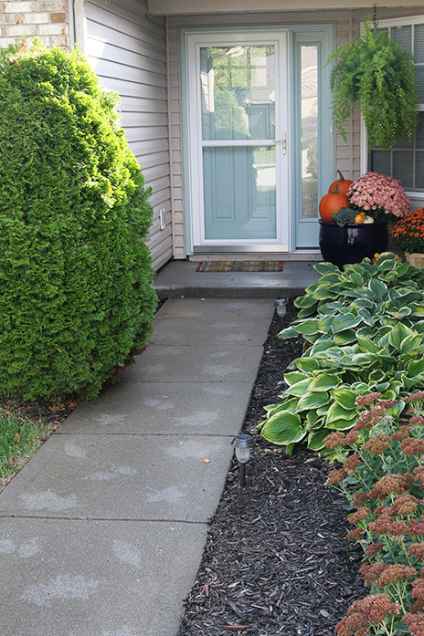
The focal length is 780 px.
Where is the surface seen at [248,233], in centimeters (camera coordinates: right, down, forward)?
(38, -89, 814)

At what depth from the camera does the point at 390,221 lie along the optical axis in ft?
23.1

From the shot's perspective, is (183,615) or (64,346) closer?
(183,615)

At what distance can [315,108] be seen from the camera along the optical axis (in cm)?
781

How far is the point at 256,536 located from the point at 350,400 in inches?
34.9

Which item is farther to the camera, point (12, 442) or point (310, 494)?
point (12, 442)

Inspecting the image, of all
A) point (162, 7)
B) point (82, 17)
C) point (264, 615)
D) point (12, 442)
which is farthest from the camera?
point (162, 7)

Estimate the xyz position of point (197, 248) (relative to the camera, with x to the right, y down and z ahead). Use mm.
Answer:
(-148, -728, 8159)

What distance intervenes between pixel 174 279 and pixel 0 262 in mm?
3380

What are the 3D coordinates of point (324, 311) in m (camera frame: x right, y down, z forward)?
(0.71, -0.04, 4.91)

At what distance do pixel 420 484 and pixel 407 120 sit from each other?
4.92 m

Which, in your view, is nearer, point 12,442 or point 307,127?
point 12,442

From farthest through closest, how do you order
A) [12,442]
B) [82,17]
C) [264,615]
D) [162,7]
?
1. [162,7]
2. [82,17]
3. [12,442]
4. [264,615]

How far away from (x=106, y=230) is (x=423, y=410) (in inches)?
73.5

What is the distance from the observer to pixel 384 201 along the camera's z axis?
270 inches

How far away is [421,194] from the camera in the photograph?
7385 millimetres

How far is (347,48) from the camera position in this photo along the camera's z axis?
23.1 feet

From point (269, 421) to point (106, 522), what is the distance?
1015 millimetres

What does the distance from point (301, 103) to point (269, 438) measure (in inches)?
196

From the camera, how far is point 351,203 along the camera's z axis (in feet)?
23.0

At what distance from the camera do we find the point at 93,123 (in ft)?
13.4

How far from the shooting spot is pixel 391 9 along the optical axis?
7.26 metres

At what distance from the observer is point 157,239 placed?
7.49 metres
